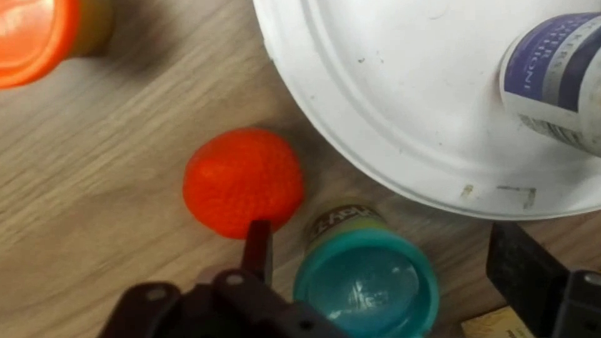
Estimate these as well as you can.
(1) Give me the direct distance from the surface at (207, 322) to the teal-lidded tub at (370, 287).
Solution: The vector from the surface at (207, 322) to the teal-lidded tub at (370, 287) has a length of 6.8 cm.
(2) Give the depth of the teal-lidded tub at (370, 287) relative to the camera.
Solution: The camera is separated from the teal-lidded tub at (370, 287) by 15.9 cm.
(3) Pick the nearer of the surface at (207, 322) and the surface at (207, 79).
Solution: Between the surface at (207, 79) and the surface at (207, 322), the nearer to the camera turns out to be the surface at (207, 322).
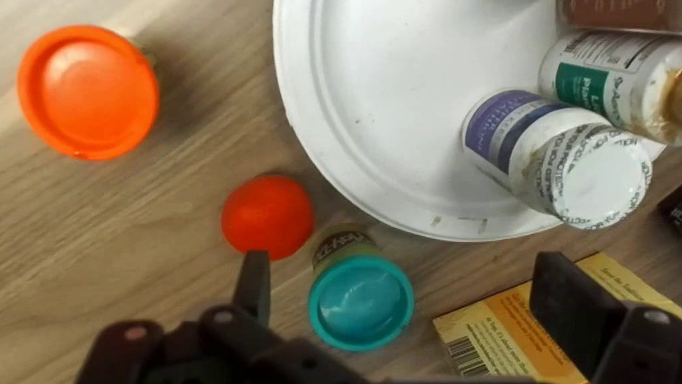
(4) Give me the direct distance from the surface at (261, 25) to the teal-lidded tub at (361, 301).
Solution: The vector from the surface at (261, 25) to the teal-lidded tub at (361, 301) has a length of 13.9 cm.
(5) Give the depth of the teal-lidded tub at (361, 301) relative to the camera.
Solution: The camera is separated from the teal-lidded tub at (361, 301) by 23.4 cm.
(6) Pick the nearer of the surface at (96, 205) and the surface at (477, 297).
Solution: Between the surface at (477, 297) and the surface at (96, 205), the nearer to the camera turns out to be the surface at (96, 205).
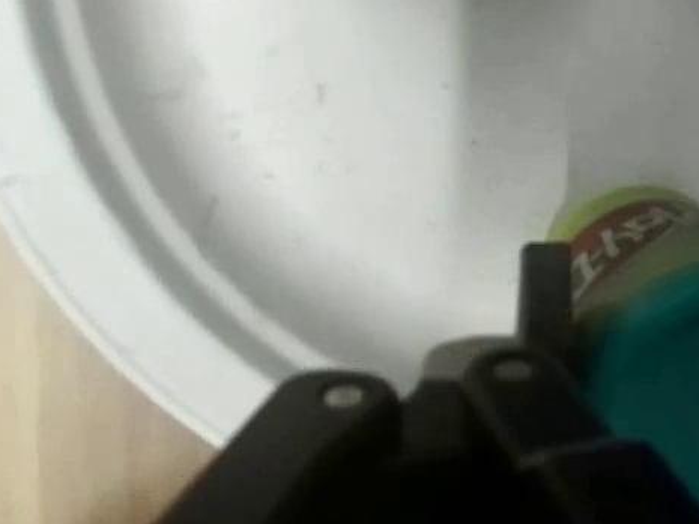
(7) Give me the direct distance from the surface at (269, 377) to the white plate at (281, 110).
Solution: The vector from the surface at (269, 377) to the white plate at (281, 110) has a length of 4.5 cm.
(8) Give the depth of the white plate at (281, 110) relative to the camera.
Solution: The camera is separated from the white plate at (281, 110) by 19.0 cm.
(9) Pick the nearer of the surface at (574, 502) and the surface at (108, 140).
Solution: Between the surface at (108, 140) and the surface at (574, 502), the nearer to the camera turns out to be the surface at (574, 502).
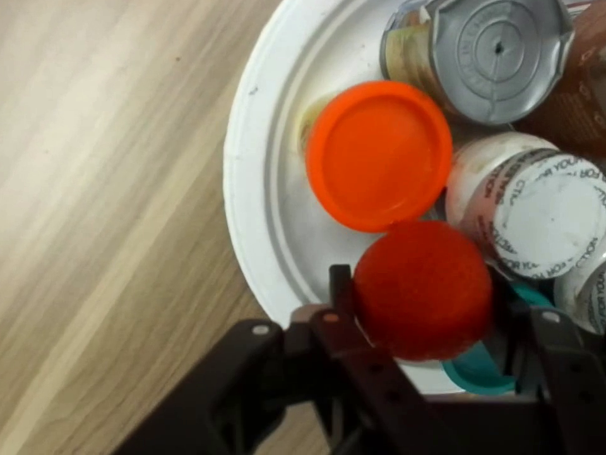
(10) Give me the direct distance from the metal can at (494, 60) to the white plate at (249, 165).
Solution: The vector from the metal can at (494, 60) to the white plate at (249, 165) has a length of 9.5 cm.
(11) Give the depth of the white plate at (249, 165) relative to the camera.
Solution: The camera is separated from the white plate at (249, 165) by 18.3 cm.
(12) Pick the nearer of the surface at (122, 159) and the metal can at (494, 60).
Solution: Between the metal can at (494, 60) and the surface at (122, 159), the nearer to the camera turns out to be the metal can at (494, 60).
